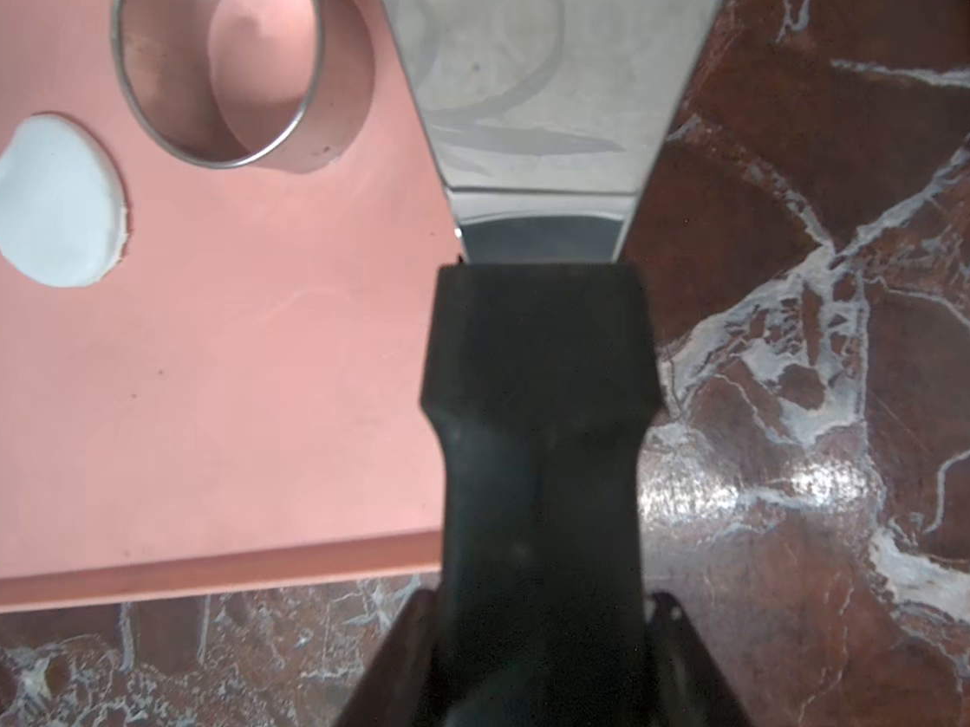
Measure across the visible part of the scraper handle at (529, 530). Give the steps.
Real size ≈ 2.4 cm
Edges: (444, 530), (638, 530)
Size in pixels = 638 - 444 = 194 px
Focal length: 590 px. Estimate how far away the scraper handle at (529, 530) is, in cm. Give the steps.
Distance = focal length · real size / size in pixels = 590 · 2.4 / 194 = 7.3 cm
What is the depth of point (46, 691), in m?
0.269
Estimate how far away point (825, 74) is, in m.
0.171
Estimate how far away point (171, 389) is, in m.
0.230
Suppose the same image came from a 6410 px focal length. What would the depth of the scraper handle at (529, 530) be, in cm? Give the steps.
Distance = focal length · real size / size in pixels = 6410 · 2.4 / 194 = 79.3 cm
